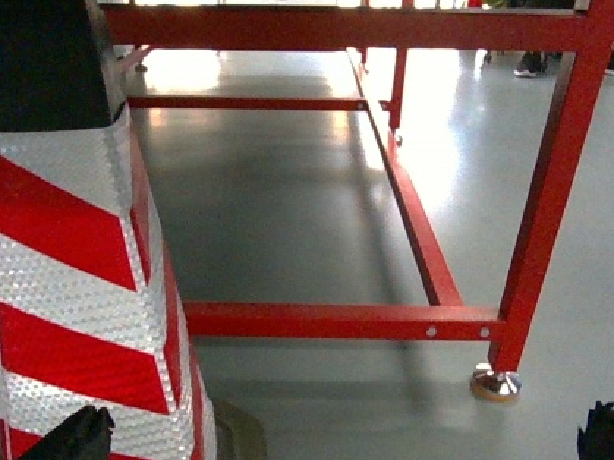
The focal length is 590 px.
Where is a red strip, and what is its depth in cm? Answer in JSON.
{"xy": [30, 210], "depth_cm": 46.9}
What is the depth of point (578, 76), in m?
0.686
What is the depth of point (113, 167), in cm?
47.0
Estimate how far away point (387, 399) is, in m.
0.968
